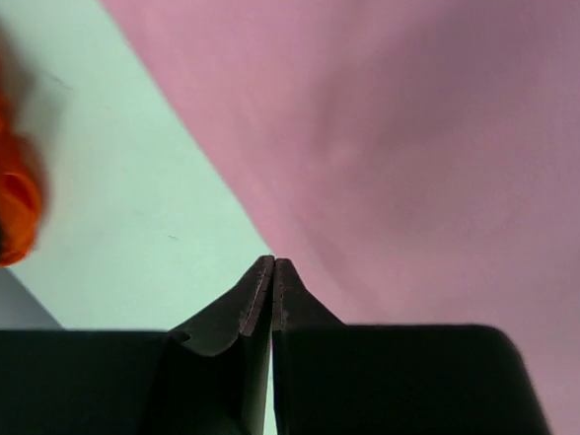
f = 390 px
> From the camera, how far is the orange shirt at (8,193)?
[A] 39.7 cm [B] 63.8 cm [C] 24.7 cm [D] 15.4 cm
C
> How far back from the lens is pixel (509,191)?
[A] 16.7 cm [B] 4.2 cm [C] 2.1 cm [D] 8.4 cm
A
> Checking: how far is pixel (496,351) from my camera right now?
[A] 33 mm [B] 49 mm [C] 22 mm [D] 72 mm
A
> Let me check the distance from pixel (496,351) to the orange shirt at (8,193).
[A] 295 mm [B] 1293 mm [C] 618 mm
A
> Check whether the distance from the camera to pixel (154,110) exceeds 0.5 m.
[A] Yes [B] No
B
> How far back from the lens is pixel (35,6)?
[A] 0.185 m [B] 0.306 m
A
